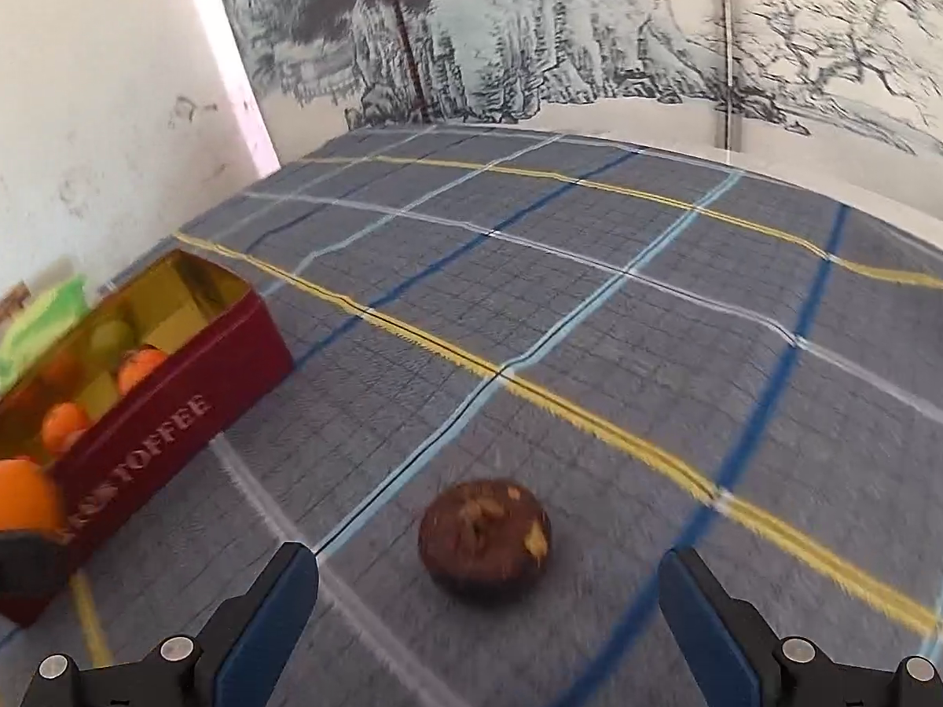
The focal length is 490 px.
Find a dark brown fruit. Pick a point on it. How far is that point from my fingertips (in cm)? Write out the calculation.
Where the fingertips would meet: at (487, 549), depth ≈ 12.9 cm
Dark brown fruit: at (483, 539), depth ≈ 13.7 cm
Forward = object depth - fingertip depth = 13.7 - 12.9 = 0.8 cm
Right of the fingertips ≈ -0.1 cm
Down from the fingertips ≈ -0.1 cm
Distance = sqrt(forward^2 + right^2 + down^2) = sqrt(0.8^2 + (-0.1)^2 + (-0.1)^2) = 0.8 cm
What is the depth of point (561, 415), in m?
0.193
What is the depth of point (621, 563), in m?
0.146
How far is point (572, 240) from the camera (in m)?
0.291
